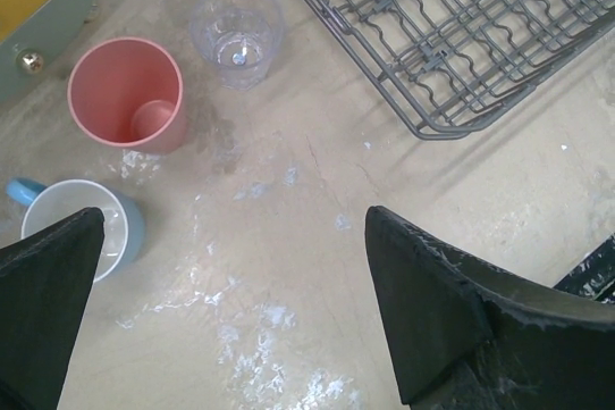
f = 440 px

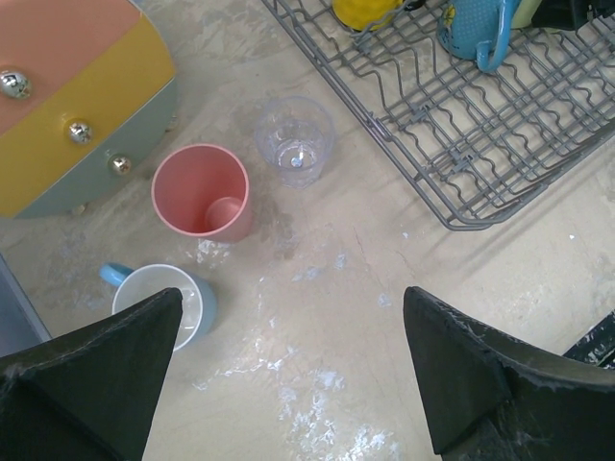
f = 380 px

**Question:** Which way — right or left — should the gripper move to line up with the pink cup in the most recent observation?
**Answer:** left

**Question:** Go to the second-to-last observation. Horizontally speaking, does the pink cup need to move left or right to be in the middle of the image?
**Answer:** right

